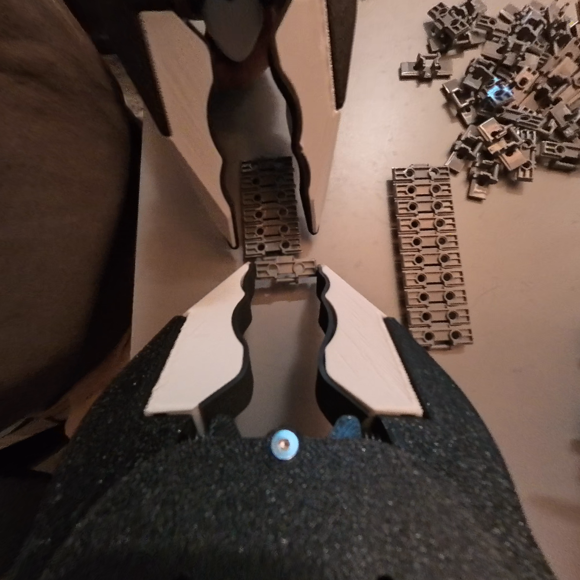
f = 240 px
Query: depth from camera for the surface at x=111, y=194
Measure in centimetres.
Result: approx. 17.9 centimetres
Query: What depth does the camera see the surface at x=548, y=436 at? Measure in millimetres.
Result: approx. 145 millimetres
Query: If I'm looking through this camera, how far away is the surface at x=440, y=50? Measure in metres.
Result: approx. 0.185 metres
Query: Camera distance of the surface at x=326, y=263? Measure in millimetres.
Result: approx. 166 millimetres
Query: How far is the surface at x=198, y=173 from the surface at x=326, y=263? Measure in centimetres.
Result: approx. 9.2 centimetres
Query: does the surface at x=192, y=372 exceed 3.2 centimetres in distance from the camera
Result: yes
